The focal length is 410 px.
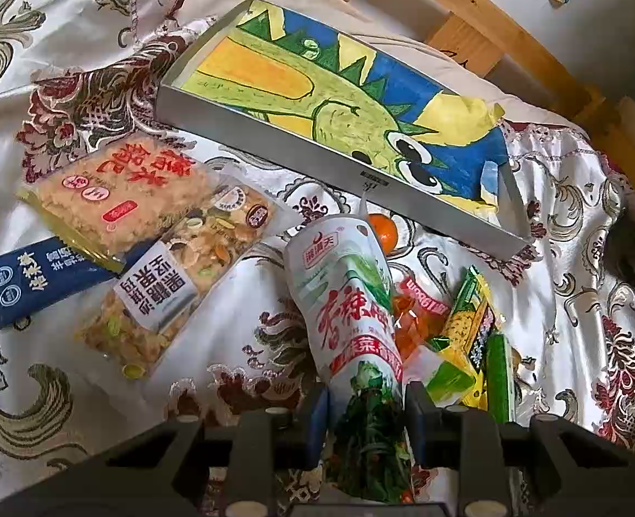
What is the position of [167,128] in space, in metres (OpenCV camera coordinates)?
(-0.119, -0.103, 0.295)

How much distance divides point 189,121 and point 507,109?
48.7cm

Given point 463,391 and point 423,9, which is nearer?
point 463,391

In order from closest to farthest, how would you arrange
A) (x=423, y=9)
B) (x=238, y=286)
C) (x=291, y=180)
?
(x=238, y=286) < (x=291, y=180) < (x=423, y=9)

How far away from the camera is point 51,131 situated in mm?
217

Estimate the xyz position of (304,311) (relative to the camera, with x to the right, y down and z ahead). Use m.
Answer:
(-0.006, 0.023, 0.179)

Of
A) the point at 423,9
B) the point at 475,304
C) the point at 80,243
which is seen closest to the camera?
the point at 80,243

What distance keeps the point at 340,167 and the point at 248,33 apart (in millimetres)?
246

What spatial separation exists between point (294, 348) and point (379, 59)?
407 millimetres

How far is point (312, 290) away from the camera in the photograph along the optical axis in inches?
7.16

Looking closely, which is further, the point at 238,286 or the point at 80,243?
the point at 238,286

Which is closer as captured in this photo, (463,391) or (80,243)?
(80,243)

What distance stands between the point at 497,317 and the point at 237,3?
0.45 metres

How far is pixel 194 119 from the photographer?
292 mm

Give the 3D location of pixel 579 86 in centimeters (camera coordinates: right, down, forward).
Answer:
(46.9, -33.6, 59.5)

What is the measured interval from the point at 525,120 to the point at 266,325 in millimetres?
546

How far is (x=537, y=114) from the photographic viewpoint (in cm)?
56.1

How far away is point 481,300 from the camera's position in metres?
0.28

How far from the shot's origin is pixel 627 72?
0.60 m

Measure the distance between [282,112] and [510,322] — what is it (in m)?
0.28

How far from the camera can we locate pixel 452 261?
31.8cm

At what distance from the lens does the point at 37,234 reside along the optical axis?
18.1 centimetres

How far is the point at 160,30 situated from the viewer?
35.6 cm
